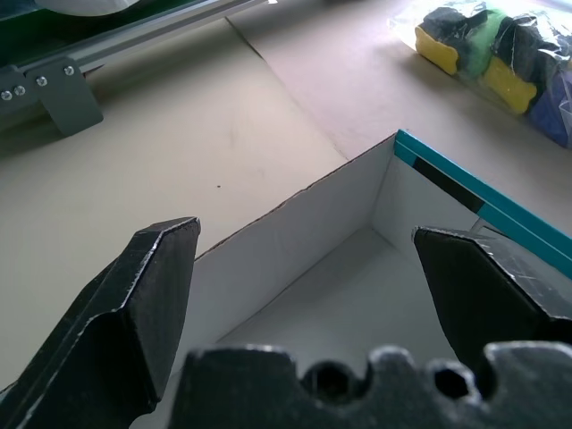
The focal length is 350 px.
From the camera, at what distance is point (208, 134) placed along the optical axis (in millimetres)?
330

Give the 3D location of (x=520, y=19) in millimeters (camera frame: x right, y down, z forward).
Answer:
(221, -182, 326)

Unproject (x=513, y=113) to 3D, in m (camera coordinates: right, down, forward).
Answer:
(0.235, -0.103, 0.358)

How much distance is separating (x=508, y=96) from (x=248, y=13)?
33.3 centimetres

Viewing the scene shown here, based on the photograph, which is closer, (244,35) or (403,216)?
(403,216)

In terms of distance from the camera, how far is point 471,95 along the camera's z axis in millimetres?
377

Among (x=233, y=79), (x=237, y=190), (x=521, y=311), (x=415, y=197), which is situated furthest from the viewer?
(x=233, y=79)

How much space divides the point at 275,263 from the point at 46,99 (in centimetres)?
24.8

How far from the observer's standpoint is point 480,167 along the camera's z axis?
310 mm

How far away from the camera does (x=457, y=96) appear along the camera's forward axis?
375mm

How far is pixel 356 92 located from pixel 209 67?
16.7cm

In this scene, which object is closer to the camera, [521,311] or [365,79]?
[521,311]

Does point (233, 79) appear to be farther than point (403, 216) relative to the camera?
Yes

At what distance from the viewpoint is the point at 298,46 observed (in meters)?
0.430

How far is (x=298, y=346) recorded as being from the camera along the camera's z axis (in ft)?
0.718

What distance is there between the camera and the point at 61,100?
300 mm

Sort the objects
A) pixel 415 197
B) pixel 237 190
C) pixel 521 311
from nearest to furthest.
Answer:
pixel 521 311, pixel 415 197, pixel 237 190

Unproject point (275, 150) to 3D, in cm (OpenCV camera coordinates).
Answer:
(-0.7, -5.8, 32.2)

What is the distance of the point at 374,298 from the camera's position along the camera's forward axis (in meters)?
0.236

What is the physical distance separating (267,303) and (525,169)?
10.12 inches

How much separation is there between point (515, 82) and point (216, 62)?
0.314 metres

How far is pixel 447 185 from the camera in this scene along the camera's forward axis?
0.639ft

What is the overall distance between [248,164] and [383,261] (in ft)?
0.460
